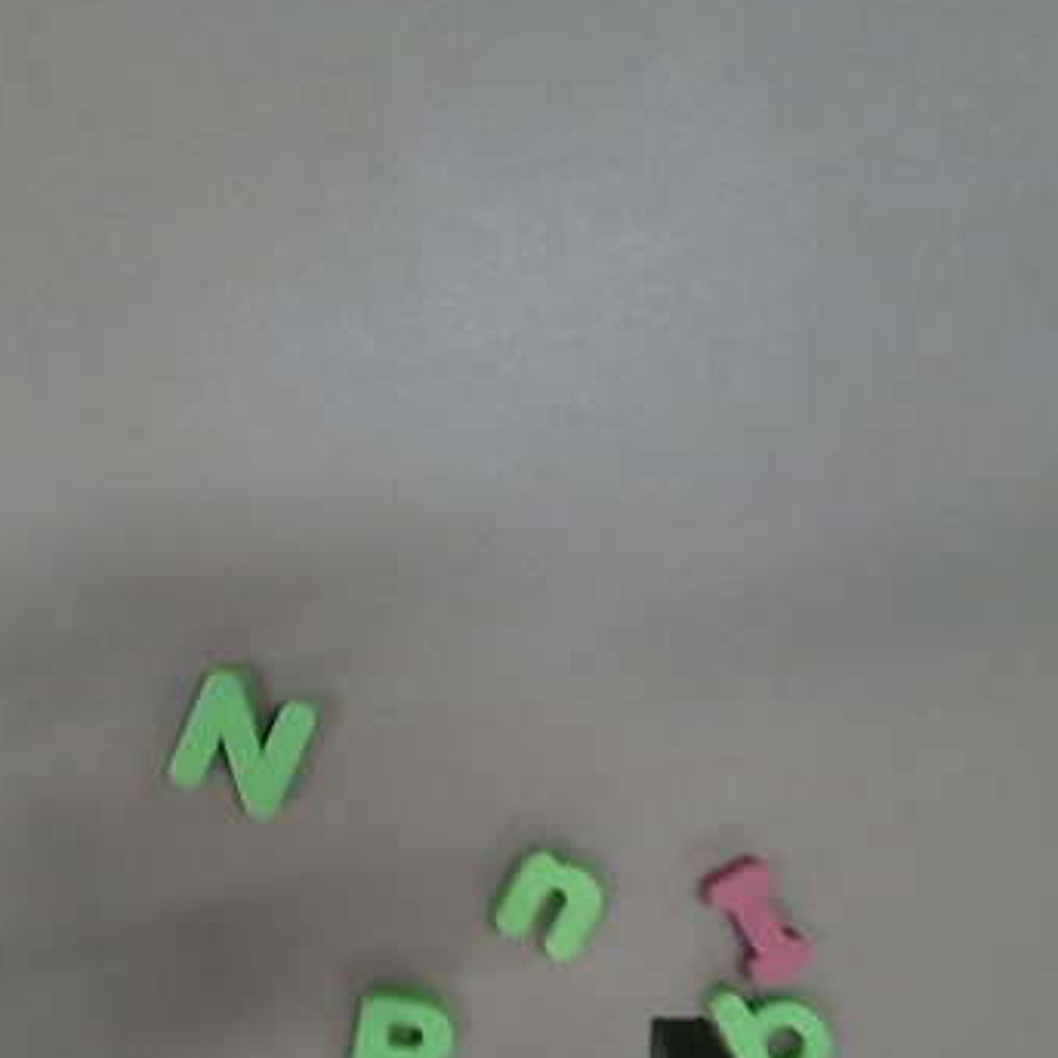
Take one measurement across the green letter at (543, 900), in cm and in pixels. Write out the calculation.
Real size ≈ 2.5 cm
Opposite edges: (507, 883), (593, 925)
Apparent size = √((593 − 507)² + (925 − 883)²) = 96 px
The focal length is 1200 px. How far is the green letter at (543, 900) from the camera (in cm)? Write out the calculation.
Depth = focal length × real size ÷ apparent size = 1200 × 2.5 ÷ 96 = 31.2 cm
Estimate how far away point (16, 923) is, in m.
0.312
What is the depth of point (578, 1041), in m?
0.320
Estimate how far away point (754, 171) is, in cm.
29.3
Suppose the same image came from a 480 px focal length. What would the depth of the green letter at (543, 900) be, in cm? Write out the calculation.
Depth = focal length × real size ÷ apparent size = 480 × 2.5 ÷ 96 = 12.5 cm
